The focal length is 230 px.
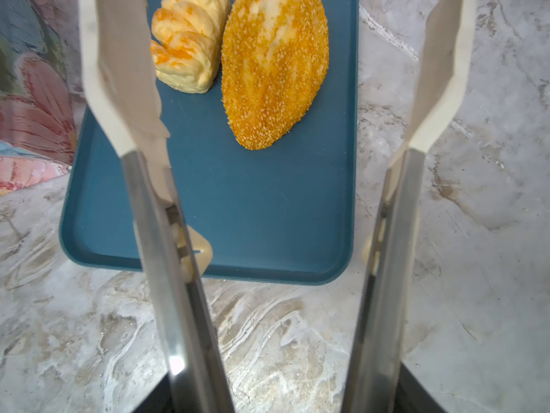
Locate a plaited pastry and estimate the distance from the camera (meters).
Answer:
(188,46), 0.206 meters

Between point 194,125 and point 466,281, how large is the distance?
0.972ft

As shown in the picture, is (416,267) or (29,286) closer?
(416,267)

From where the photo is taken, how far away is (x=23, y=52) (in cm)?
21.4

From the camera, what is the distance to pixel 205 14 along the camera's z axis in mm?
214

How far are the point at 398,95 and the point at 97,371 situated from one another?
380mm

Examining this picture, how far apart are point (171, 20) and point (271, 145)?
13.3 centimetres

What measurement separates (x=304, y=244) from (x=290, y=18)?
178 mm

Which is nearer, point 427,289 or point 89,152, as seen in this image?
point 427,289

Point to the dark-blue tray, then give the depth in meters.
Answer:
[266, 214], 0.222 meters

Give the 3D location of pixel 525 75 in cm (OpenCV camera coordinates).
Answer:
(26.9, -13.1, 23.2)

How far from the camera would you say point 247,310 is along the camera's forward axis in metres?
0.213

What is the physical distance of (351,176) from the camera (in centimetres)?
21.5

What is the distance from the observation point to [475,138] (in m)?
0.224

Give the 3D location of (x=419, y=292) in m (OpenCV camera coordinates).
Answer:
(0.133, 0.074, 0.204)

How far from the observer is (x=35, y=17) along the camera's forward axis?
0.805 feet

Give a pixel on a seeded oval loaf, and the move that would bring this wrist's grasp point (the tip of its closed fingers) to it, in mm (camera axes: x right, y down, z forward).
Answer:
(273, 71), offset (-5, -151, 91)

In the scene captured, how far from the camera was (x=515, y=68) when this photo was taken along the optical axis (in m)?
0.234

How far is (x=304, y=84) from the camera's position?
0.650 feet

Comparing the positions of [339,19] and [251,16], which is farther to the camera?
[339,19]
